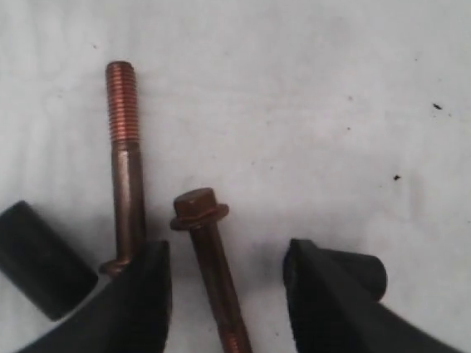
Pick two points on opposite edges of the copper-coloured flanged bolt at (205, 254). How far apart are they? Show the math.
Physical size ≈ 5.7 cm
Opposite edges: (194, 190), (223, 351)
Size in pixels = sqrt((223 - 194)^2 + (351 - 190)^2) = 164 px
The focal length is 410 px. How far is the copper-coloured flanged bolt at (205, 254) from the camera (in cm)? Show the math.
Depth = focal length * physical size / size in pixels = 410 * 5.7 / 164 = 14.2 cm
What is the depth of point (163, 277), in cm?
10.5
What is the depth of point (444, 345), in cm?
6.8
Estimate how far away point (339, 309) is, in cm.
8.0
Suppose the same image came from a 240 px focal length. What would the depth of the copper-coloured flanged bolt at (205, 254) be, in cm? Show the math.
Depth = focal length * physical size / size in pixels = 240 * 5.7 / 164 = 8.3 cm
